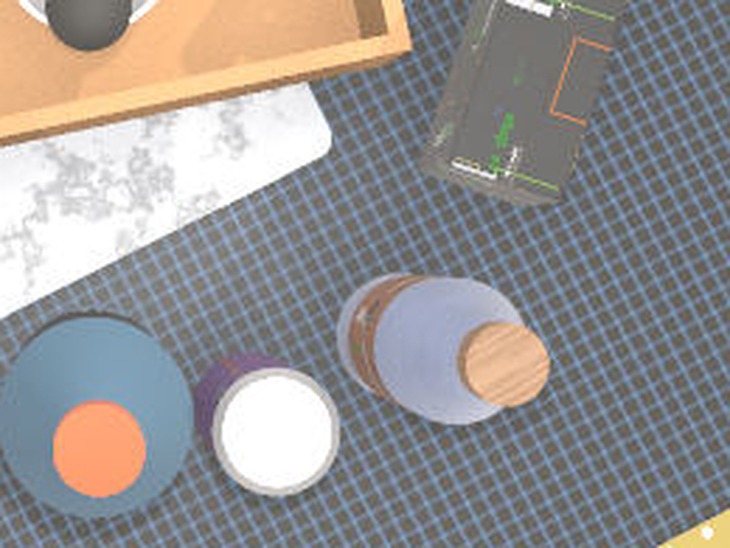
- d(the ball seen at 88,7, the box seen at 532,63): 198 mm
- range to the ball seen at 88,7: 843 mm
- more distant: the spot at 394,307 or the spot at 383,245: The spot at 383,245
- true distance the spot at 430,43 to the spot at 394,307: 186 mm
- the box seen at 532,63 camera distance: 867 mm
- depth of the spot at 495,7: 876 mm
